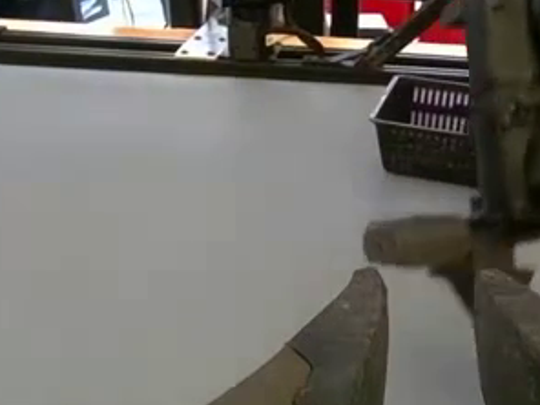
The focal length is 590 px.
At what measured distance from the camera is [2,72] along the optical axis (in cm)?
71.0

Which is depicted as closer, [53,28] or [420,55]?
[420,55]

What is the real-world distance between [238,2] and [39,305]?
1.365 ft

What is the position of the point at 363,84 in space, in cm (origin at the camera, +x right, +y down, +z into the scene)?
(11.0, -13.6, 67.5)

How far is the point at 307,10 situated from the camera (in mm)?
1062

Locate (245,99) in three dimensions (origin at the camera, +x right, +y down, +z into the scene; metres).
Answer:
(-0.024, -0.110, 0.641)

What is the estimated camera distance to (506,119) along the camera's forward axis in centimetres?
25.7

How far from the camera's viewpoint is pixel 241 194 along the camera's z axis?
0.480 metres

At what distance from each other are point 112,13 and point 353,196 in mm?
2557

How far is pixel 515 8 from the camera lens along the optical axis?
0.843ft

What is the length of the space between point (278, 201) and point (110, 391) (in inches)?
7.86

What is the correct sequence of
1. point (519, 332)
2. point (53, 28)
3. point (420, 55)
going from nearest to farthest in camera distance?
point (519, 332), point (420, 55), point (53, 28)

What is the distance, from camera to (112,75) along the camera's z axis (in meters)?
0.699

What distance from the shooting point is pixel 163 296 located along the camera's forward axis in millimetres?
383

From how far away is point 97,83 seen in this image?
2.241ft

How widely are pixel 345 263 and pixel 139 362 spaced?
14.6 centimetres

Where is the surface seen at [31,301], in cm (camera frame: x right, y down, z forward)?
(-14.2, 6.0, 38.4)

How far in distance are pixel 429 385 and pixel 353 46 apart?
53.6 centimetres

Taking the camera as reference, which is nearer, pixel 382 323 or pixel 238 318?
pixel 382 323

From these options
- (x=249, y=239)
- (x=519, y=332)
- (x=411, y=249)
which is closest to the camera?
(x=519, y=332)

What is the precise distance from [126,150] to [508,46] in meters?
0.373

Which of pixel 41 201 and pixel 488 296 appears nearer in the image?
pixel 488 296

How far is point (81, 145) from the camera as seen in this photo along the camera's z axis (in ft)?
1.834
